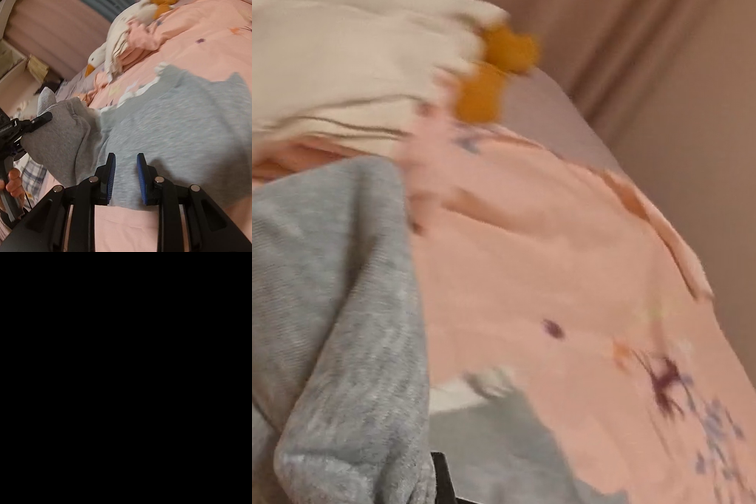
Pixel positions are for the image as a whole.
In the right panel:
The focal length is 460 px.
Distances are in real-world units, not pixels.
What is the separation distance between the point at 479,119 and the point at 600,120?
1050mm

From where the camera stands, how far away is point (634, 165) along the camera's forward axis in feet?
5.221

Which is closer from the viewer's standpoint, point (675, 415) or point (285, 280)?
point (285, 280)

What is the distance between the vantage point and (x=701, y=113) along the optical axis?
1.387 m

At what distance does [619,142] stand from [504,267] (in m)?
1.300

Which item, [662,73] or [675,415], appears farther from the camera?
[662,73]

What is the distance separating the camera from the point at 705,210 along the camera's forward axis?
1.343m

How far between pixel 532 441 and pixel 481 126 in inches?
16.26

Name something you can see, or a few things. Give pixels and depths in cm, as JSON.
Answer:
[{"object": "grey garment", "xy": [284, 324], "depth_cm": 10.1}]

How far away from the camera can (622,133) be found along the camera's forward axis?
5.395ft

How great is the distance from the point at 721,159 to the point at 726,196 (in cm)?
12.3

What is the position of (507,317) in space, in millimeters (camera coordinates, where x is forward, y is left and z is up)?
(456, -4, -66)

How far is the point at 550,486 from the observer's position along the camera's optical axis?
32.0 centimetres

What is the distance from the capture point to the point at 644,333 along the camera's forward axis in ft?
2.035

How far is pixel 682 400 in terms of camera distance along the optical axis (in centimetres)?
55.0

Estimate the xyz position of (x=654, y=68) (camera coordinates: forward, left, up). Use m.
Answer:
(1.495, -0.567, 0.672)

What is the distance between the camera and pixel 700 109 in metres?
1.391

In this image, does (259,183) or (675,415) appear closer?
(259,183)
